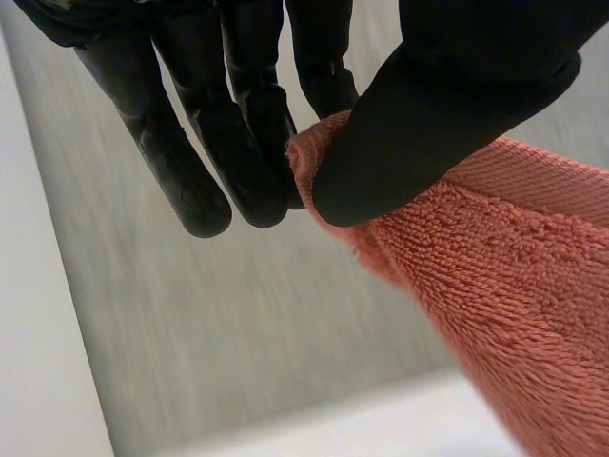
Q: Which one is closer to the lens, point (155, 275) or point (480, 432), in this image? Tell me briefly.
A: Point (480, 432) is closest.
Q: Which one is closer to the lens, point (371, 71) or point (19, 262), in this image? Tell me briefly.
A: Point (19, 262) is closest.
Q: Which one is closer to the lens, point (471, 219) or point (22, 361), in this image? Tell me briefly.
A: Point (471, 219) is closest.
